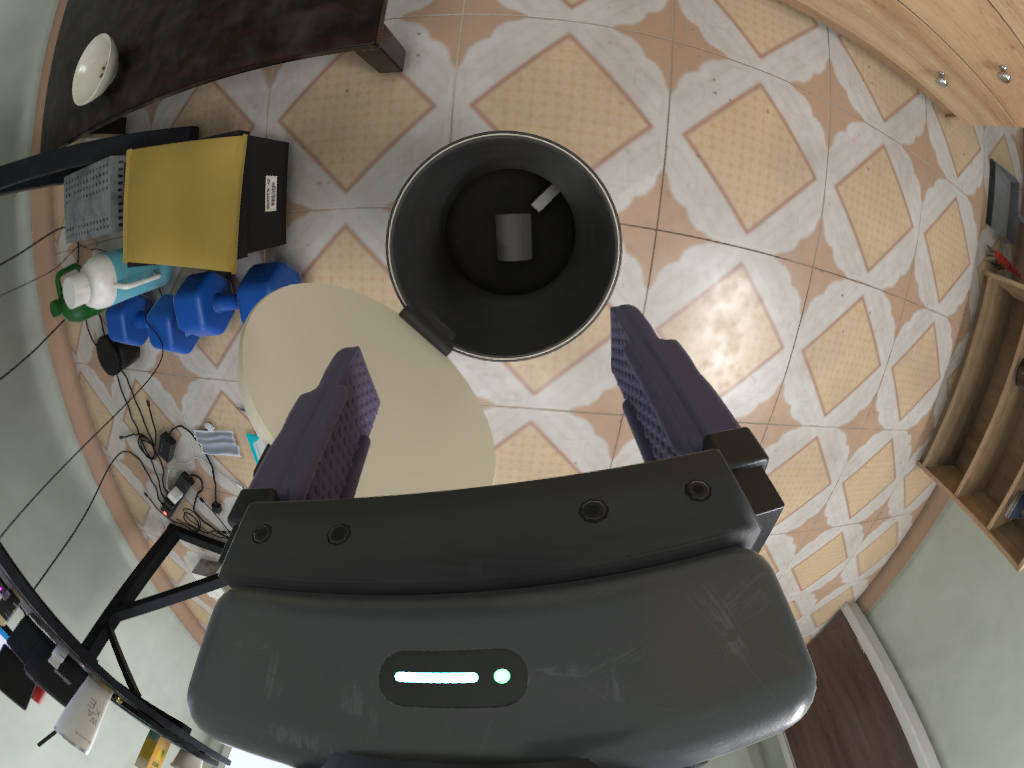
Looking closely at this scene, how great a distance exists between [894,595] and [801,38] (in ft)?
7.046

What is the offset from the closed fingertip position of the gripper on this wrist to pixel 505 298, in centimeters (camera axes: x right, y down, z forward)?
(-0.2, -14.3, 55.8)

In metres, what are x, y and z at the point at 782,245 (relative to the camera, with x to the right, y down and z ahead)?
(0.575, -0.295, 0.690)

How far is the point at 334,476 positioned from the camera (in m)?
0.111

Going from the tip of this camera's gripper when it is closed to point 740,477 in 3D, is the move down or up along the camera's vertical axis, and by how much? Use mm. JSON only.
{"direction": "down", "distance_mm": 29}

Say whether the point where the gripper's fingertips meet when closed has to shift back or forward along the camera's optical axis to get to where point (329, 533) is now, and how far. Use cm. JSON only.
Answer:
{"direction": "back", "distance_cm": 9.1}

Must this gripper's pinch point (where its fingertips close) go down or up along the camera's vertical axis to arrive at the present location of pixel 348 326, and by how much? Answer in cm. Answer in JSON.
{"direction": "up", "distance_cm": 4.0}

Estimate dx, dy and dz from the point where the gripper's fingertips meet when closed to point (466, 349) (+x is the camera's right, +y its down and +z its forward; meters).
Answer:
(-0.041, -0.028, 0.288)

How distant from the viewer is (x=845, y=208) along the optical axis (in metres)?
0.637

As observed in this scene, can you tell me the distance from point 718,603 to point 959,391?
5.487 feet

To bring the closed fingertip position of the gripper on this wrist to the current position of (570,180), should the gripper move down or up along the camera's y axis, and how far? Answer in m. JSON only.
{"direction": "up", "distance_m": 0.253}

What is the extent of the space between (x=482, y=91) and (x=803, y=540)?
61.81 inches

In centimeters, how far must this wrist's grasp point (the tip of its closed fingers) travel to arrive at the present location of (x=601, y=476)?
9.4

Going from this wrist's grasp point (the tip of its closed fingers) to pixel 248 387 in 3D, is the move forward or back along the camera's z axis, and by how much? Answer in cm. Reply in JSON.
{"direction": "forward", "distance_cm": 5.9}

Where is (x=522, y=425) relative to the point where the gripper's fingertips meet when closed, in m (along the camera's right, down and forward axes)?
(0.032, 0.101, 0.725)

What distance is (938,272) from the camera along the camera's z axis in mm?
663

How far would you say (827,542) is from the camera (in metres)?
1.076

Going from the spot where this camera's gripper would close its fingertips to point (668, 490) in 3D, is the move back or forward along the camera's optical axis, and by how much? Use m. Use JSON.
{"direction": "back", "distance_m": 0.092}

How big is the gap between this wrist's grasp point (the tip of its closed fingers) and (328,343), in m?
0.200

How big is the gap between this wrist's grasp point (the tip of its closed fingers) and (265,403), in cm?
15.6
